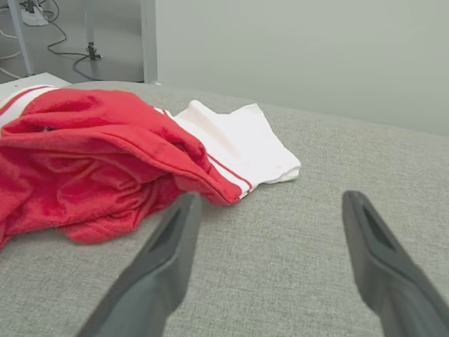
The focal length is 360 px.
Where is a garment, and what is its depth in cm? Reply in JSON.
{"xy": [84, 157], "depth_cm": 20.6}
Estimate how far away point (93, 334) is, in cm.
6.5
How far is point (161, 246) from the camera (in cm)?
8.6
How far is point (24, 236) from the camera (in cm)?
21.9
